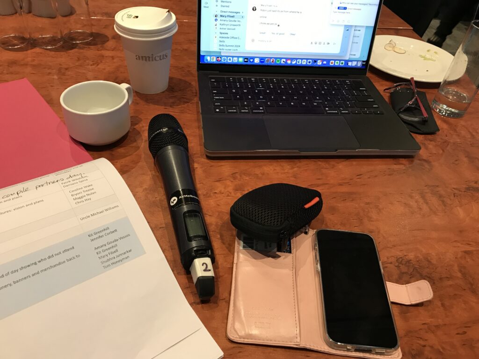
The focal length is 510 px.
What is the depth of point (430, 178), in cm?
74.9
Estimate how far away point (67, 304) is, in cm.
53.7
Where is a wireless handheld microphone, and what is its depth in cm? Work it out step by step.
Pixel: (182, 201)
Edge pixels: (159, 115), (208, 298)
Size in the image = sqrt((208 - 159)**2 + (298 - 115)**2) = 189 px
Physical size ~ 23.6 cm
Depth = focal length * physical size / size in the image = 510 * 23.6 / 189 = 63.7 cm
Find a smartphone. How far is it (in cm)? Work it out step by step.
Pixel: (354, 293)
Edge pixels: (336, 230), (371, 353)
Size in the image = sqrt((371 - 336)**2 + (353 - 230)**2) = 128 px
Physical size ~ 14.3 cm
Depth = focal length * physical size / size in the image = 510 * 14.3 / 128 = 57.0 cm
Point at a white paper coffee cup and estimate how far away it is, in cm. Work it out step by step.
Pixel: (147, 45)
Edge pixels: (143, 6), (152, 92)
Size in the image = sqrt((152 - 143)**2 + (92 - 6)**2) = 86 px
Physical size ~ 13.2 cm
Depth = focal length * physical size / size in the image = 510 * 13.2 / 86 = 78.3 cm
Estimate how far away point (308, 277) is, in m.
0.595
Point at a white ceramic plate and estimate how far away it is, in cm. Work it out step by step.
Pixel: (410, 60)
Edge pixels: (373, 50), (447, 66)
Size in the image = sqrt((447 - 373)**2 + (66 - 50)**2) = 76 px
Physical size ~ 15.0 cm
Depth = focal length * physical size / size in the image = 510 * 15.0 / 76 = 100.7 cm
